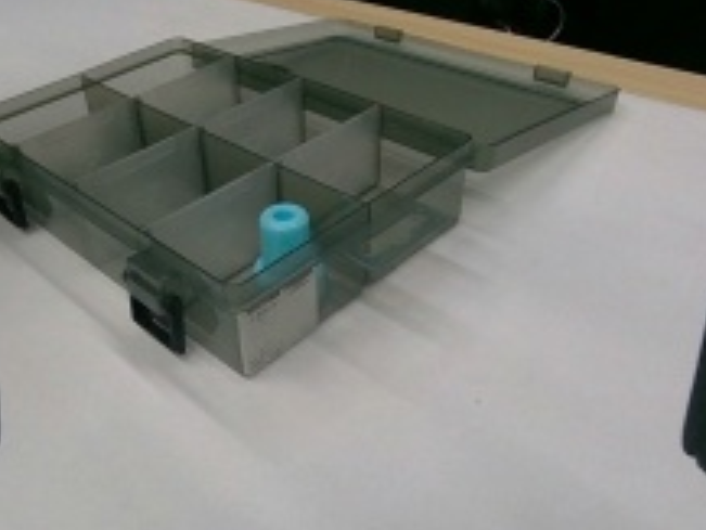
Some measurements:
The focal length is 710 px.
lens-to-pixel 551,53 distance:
505 mm
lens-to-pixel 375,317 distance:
267 mm
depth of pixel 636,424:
227 mm
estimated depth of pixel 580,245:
301 mm
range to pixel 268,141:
333 mm
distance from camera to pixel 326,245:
238 mm
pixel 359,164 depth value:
318 mm
